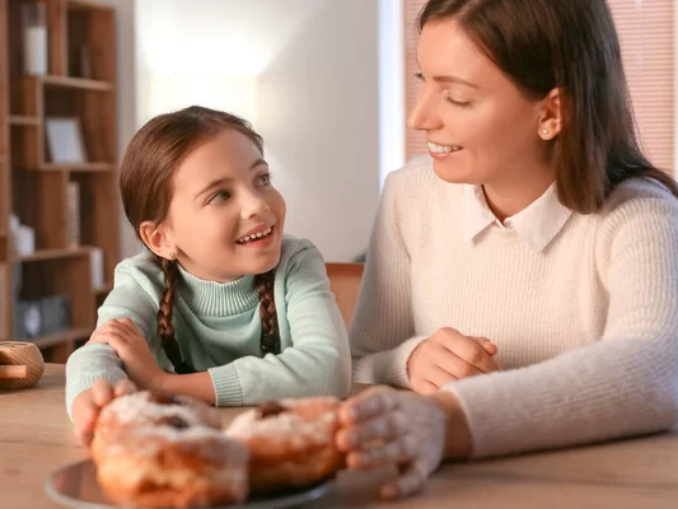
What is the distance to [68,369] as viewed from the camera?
4.06 ft

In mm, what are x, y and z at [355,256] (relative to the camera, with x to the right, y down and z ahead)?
(84, 10, 5316)

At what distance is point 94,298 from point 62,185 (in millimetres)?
610

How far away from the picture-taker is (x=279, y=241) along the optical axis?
142 cm

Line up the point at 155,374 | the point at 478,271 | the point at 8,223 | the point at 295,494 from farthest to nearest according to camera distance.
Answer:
the point at 8,223, the point at 478,271, the point at 155,374, the point at 295,494

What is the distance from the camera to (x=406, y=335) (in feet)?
5.47

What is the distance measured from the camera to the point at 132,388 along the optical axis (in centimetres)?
94

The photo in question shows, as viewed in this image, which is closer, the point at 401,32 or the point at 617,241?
the point at 617,241

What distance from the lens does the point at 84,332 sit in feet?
16.7

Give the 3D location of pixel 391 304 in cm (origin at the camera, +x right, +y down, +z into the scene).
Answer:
(8, 8, 166)

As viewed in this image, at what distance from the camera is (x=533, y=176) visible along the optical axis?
1446mm

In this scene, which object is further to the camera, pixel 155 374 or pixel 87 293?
pixel 87 293

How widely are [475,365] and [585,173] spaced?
341mm

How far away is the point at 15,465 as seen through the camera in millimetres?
966

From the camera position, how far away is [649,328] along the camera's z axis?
1.13 m

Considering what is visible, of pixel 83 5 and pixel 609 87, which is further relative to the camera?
pixel 83 5

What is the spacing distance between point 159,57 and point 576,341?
14.5 feet

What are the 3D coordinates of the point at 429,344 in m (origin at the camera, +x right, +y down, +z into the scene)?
(0.11, 0.11, 1.25)

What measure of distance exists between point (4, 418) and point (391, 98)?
4513 mm

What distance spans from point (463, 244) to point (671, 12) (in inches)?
157

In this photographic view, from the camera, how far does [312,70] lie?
536cm

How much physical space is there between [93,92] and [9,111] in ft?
2.29

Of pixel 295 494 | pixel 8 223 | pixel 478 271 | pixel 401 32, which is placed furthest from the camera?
pixel 401 32
